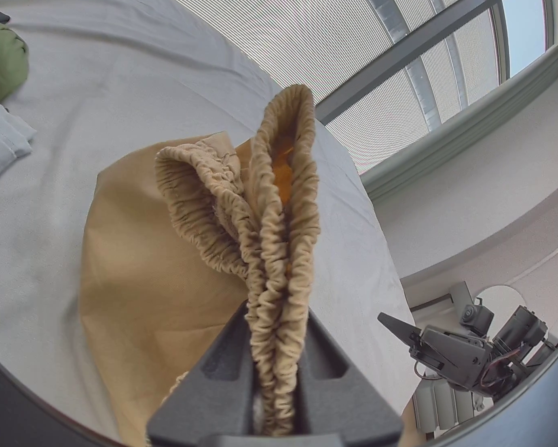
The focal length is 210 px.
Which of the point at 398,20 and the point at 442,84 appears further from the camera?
the point at 442,84

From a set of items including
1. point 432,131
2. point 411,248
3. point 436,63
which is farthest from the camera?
point 411,248

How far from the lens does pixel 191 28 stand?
490mm

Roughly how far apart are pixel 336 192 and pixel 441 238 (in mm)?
1397

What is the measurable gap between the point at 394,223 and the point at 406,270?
0.43 meters

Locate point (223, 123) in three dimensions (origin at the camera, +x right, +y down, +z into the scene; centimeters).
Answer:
(-11.7, -20.9, 40.1)

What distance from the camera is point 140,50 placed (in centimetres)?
27.9

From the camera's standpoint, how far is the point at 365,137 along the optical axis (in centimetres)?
140.5

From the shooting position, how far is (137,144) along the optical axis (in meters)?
0.23

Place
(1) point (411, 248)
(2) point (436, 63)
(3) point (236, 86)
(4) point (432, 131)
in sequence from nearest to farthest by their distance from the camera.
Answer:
(3) point (236, 86) → (2) point (436, 63) → (4) point (432, 131) → (1) point (411, 248)

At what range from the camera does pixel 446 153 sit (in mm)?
1434

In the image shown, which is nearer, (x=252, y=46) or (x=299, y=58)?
(x=252, y=46)

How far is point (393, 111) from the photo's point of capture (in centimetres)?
123.6

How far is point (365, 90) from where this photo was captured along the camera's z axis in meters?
1.08

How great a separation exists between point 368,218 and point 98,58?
110.2 centimetres

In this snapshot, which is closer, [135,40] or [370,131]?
[135,40]

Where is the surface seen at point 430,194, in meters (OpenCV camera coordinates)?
(1.353, -0.212, 1.622)

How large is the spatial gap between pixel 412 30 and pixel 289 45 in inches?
32.17

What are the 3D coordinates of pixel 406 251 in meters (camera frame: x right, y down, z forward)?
(1.108, 0.266, 1.680)

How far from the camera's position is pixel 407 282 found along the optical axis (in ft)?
5.80

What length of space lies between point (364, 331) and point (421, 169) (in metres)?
1.65

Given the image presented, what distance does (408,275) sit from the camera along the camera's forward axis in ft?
5.38

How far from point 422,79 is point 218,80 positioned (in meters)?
1.38
